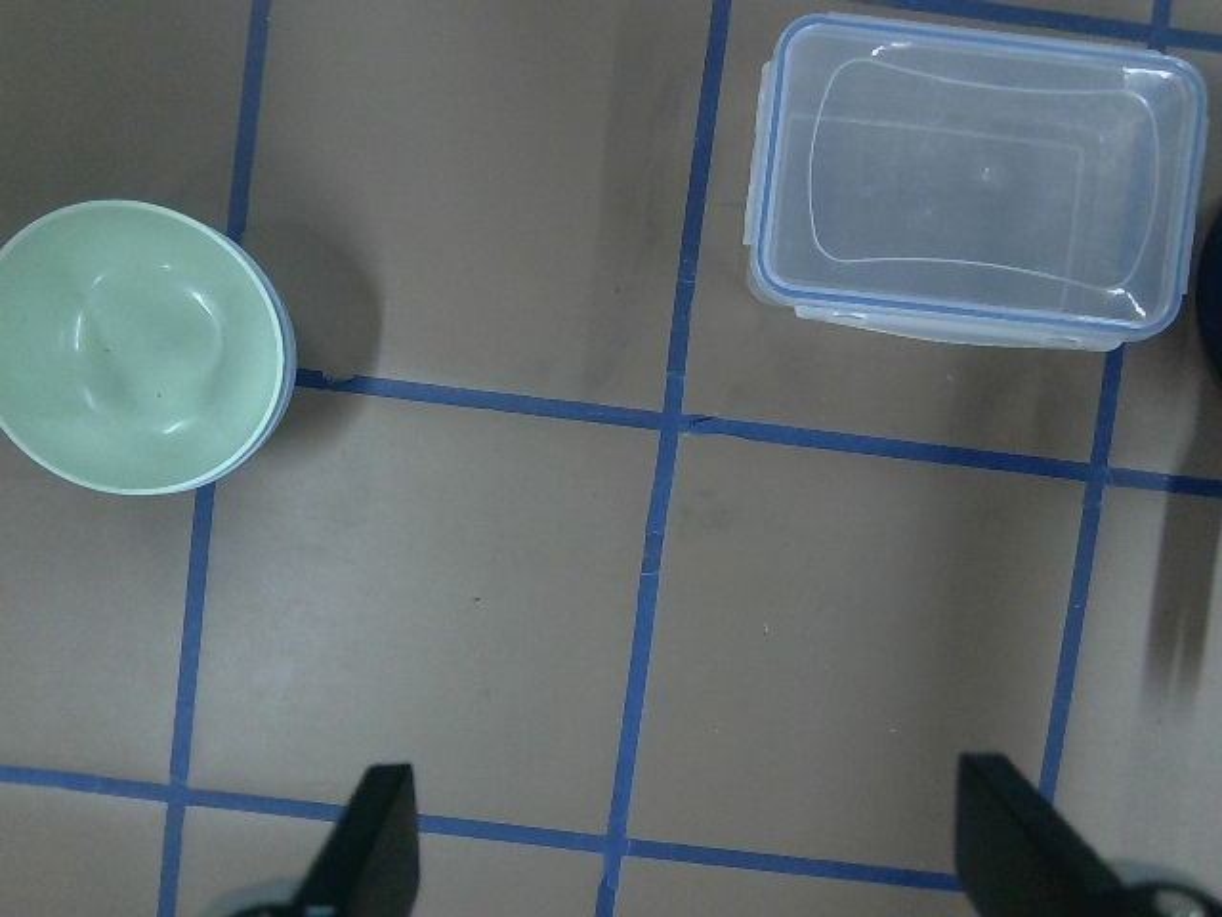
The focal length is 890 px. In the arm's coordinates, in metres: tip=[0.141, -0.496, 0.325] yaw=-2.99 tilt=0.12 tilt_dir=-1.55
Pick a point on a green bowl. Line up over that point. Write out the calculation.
Green bowl: pixel (149, 354)
Going straight down, the gripper lands at: (631, 568)
Error right in the picture ≈ -0.251 m
Error up in the picture ≈ 0.122 m
Picture right, in the arm's axes = (cos(yaw), sin(yaw)) = (cos(-2.99), sin(-2.99)) = (-0.989, -0.151)
Picture up, in the arm's axes = (-sin(yaw), cos(yaw)) = (0.151, -0.989)
Move = error right · picture right + error up · picture up = -0.251 · (-0.989, -0.151) + 0.122 · (0.151, -0.989) = (0.267, -0.083) m
Goal = tip + move = (0.141, -0.496) + (0.267, -0.083) = (0.408, -0.579) m
Length of the move = √(0.267² + (-0.083)²) = 0.280 m
Already lined up (within 0.02 m)? 0.280 ≥ 0.02, so no
